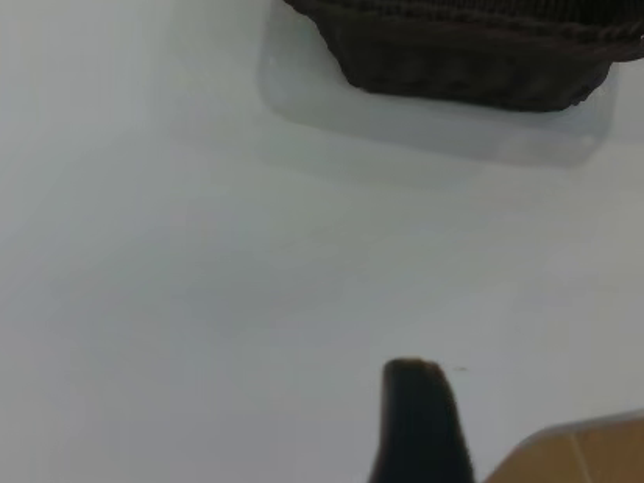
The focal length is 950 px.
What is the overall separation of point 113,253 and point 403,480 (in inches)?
16.90

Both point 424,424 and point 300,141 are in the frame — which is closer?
point 424,424

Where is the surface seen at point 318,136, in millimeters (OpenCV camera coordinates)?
(-2, -60, 542)

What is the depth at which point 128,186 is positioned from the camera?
1.726ft

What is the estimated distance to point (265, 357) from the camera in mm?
485

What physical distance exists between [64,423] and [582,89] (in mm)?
317

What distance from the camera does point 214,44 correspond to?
0.57 m

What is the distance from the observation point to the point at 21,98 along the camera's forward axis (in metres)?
0.55

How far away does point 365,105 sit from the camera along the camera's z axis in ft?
1.81

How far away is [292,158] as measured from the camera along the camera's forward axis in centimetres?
53.6

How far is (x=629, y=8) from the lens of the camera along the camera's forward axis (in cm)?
49.3

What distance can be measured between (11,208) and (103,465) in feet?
0.50

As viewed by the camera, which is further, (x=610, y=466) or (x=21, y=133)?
(x=610, y=466)

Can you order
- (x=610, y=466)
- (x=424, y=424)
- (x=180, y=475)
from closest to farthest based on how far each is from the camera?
1. (x=424, y=424)
2. (x=180, y=475)
3. (x=610, y=466)

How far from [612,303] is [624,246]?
0.111 feet

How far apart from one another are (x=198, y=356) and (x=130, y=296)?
0.163ft

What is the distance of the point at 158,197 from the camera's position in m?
0.52

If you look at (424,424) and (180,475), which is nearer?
(424,424)

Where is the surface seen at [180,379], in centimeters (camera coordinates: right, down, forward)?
(-7.1, 6.9, 47.9)

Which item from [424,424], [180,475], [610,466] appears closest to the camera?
[424,424]

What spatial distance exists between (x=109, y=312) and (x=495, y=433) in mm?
202

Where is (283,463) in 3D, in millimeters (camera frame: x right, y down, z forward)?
(-19, 106, 462)

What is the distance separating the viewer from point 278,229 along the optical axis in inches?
20.32
